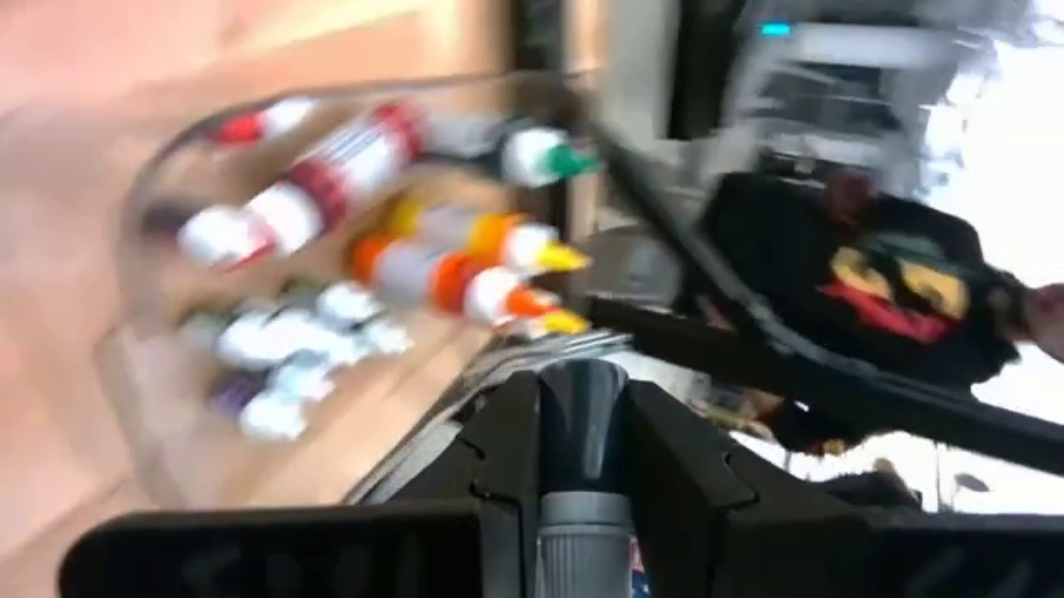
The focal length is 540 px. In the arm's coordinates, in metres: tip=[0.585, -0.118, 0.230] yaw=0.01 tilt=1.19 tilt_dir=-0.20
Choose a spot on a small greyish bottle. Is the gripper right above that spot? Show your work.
Small greyish bottle: at (584, 499)
Where the gripper would land: (10, 247)
Offset right in the picture ≈ -0.027 m (measured parallel to the ground, though from here the point appears right of the landing spot)
Offset up in the picture ≈ 0.005 m (measured parallel to the ground, though from here the point appears below the landing spot)
Picture right, in the arm's axes = (cos(yaw), sin(yaw)) = (cos(0.01), sin(0.01)) = (1.000, 0.010)
Picture up, in the arm's axes = (-sin(yaw), cos(yaw)) = (-0.010, 1.000)
Move = offset right × picture right + offset up × picture up = -0.027 × (1.000, 0.010) + 0.005 × (-0.010, 1.000) = (-0.027, 0.005) m
New position = tip + move = (0.585, -0.118) + (-0.027, 0.005) = (0.558, -0.113) m
Distance to move = √((-0.027)² + 0.005²) = 0.027 m
Lined up (within 0.02 m)? 0.027 ≥ 0.02, so no
